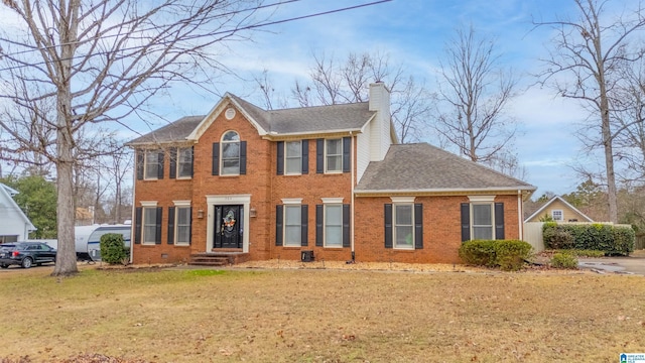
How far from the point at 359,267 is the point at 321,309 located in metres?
8.31

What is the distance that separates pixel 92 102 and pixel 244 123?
6.16 metres

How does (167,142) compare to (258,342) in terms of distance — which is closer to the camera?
(258,342)

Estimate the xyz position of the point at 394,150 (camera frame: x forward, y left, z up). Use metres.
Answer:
(22.83, -3.42, 1.46)

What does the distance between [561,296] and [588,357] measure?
16.4 feet

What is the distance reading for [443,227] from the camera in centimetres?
1855

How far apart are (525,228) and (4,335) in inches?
1041

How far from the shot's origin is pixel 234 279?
14531 mm

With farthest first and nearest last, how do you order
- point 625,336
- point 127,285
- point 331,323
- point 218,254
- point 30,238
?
point 30,238 → point 218,254 → point 127,285 → point 331,323 → point 625,336

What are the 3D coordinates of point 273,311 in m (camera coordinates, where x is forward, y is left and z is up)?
(9.31, 0.95, -2.51)

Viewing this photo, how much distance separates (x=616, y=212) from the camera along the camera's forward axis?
96.9 feet

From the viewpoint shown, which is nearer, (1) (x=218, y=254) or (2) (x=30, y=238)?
(1) (x=218, y=254)

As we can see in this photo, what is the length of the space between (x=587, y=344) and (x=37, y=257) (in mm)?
26681

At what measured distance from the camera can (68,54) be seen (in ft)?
55.7

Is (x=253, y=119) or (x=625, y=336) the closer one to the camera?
(x=625, y=336)

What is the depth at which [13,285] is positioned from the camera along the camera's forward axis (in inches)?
575

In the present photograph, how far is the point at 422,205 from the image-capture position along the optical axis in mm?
18859

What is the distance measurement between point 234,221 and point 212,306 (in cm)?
1093

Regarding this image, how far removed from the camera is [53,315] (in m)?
9.49

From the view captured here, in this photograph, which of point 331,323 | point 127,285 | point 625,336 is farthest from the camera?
point 127,285

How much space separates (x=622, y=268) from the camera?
1777 cm

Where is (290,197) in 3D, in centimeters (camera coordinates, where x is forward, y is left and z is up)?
(2050, 135, -67)

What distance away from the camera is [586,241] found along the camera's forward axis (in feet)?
86.3
